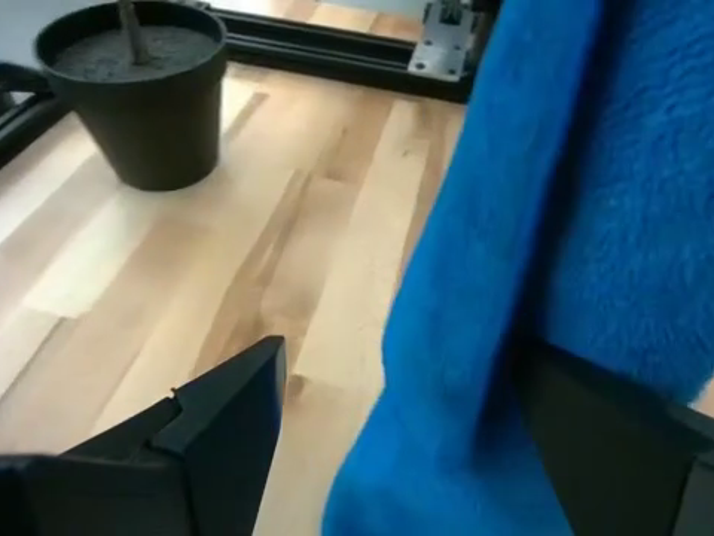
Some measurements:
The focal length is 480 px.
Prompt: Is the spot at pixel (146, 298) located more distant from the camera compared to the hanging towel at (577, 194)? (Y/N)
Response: Y.

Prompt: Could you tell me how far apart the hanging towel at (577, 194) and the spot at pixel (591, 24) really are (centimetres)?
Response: ~3.0 centimetres.

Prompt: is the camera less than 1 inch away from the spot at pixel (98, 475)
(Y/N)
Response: N.

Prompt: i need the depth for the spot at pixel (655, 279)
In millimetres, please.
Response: ~87 millimetres.

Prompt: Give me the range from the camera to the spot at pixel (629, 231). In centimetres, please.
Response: ~8.7 centimetres.

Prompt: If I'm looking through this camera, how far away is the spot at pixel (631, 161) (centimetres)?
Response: ~8.5 centimetres.

